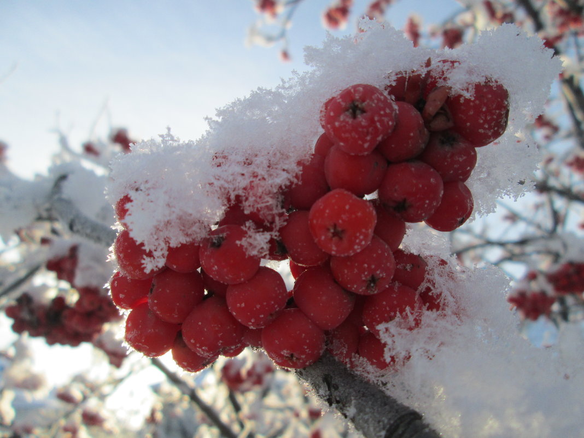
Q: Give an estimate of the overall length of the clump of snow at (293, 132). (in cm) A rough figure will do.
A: 7 cm
